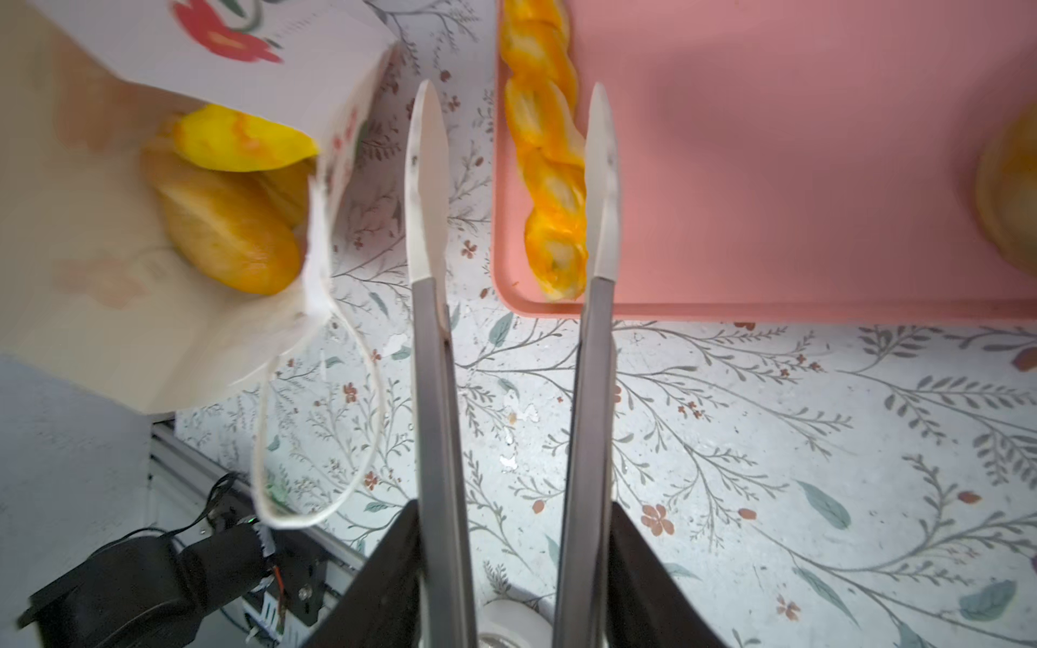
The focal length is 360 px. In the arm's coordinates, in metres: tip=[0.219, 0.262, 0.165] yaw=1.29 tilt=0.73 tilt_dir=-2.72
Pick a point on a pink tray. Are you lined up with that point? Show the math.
Pink tray: at (786, 168)
Where the gripper would land if lowered straight down: (511, 521)
Gap right in the image ≈ 0.081 m
Gap up in the image ≈ 0.130 m
Image right, in the arm's axes = (cos(yaw), sin(yaw)) = (cos(1.29), sin(1.29)) = (0.277, 0.961)
Image up, in the arm's axes = (-sin(yaw), cos(yaw)) = (-0.961, 0.277)
Move = gap right * image right + gap up * image up = 0.081 * (0.277, 0.961) + 0.130 * (-0.961, 0.277) = (-0.102, 0.114) m
New position = tip + move = (0.219, 0.262) + (-0.102, 0.114) = (0.117, 0.376) m
Distance to move = sqrt((-0.102)^2 + 0.114^2) = 0.153 m
Lined up (within 0.02 m)? 0.153 >= 0.02, so no
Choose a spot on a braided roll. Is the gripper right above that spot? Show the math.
Braided roll: at (541, 141)
Where the gripper would land if lowered straight down: (511, 521)
Gap right in the image ≈ -0.045 m, after correcting for the viewing angle (in raw pixels, the point is right of the landing spot)
Gap up in the image ≈ 0.162 m
Image right, in the arm's axes = (cos(yaw), sin(yaw)) = (cos(1.29), sin(1.29)) = (0.277, 0.961)
Image up, in the arm's axes = (-sin(yaw), cos(yaw)) = (-0.961, 0.277)
Move = gap right * image right + gap up * image up = -0.045 * (0.277, 0.961) + 0.162 * (-0.961, 0.277) = (-0.168, 0.002) m
New position = tip + move = (0.219, 0.262) + (-0.168, 0.002) = (0.051, 0.264) m
Distance to move = sqrt((-0.168)^2 + 0.002^2) = 0.168 m
Lined up (within 0.02 m)? 0.168 >= 0.02, so no
